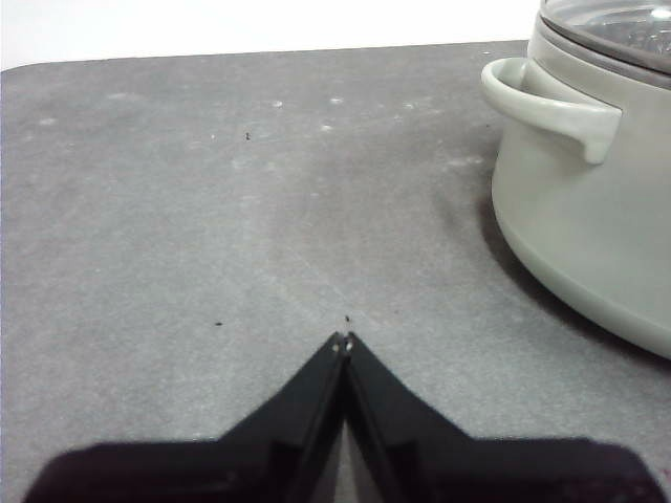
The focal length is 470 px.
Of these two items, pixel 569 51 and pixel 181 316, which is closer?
pixel 569 51

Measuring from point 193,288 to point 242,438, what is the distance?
21.7 cm

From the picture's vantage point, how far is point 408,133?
452 millimetres

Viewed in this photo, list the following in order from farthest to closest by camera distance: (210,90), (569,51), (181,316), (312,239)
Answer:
(210,90)
(312,239)
(181,316)
(569,51)

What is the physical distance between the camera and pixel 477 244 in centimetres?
31.5

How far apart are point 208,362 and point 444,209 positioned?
199 mm

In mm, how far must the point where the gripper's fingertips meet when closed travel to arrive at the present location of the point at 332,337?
4

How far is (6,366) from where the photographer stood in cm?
23.9

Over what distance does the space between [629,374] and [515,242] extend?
0.281 ft

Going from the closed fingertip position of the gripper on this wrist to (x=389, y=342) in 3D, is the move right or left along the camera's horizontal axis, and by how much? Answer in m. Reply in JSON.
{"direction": "right", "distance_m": 0.024}

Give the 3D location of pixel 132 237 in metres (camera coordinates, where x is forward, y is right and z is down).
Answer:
(0.324, -0.143, -0.010)

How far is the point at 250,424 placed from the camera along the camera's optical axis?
83mm

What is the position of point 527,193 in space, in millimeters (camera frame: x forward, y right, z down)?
(249, 96, -31)

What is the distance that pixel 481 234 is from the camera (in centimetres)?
32.4

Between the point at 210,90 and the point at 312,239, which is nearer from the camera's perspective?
the point at 312,239

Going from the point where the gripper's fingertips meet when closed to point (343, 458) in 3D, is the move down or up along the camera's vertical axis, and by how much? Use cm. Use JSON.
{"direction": "down", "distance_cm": 5.9}

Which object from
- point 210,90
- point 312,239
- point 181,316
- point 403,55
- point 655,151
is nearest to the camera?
point 655,151

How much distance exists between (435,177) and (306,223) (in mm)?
119

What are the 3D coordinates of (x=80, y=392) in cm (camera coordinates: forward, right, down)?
(22.7, -12.5, 6.7)

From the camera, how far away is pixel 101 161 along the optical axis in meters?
0.410

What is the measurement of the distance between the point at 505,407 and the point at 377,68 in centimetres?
49.4

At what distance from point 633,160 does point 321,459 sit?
172 mm

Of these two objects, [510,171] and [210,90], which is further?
[210,90]

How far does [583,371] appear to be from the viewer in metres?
0.235

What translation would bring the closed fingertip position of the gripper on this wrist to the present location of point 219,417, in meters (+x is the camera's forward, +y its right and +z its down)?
(0.083, -0.056, 0.048)

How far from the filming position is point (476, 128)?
45.8 cm

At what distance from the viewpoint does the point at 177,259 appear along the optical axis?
30.5 cm
